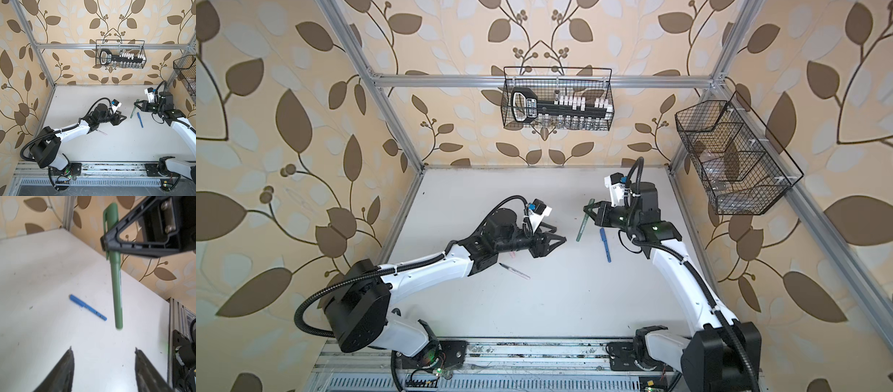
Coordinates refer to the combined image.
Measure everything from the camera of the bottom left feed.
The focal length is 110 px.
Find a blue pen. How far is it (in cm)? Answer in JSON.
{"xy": [88, 307], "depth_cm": 35.2}
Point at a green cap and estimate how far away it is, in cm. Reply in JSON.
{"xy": [110, 221], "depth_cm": 11.6}
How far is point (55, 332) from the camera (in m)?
0.279
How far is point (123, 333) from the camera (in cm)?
35.2
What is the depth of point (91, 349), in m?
0.286
